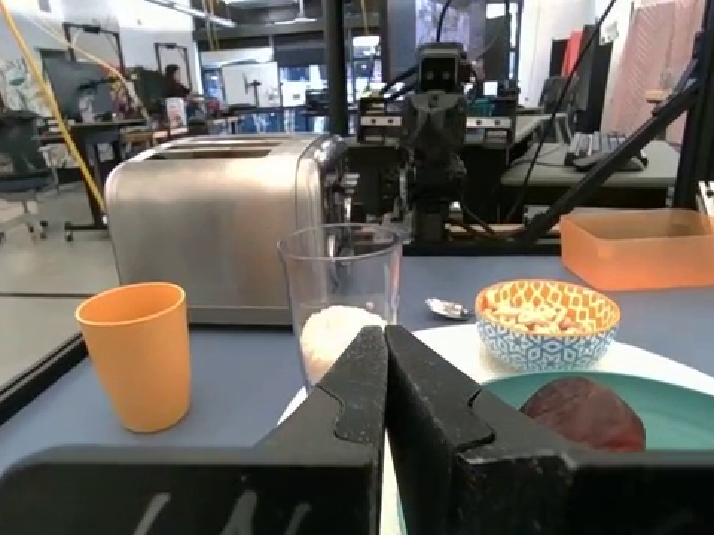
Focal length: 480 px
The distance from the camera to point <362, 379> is 80 millimeters.
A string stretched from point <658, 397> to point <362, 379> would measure 346 millimeters.
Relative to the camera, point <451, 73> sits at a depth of 584 millimeters.
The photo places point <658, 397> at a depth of 344 millimeters.
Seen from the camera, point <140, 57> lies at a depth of 5095 millimeters.
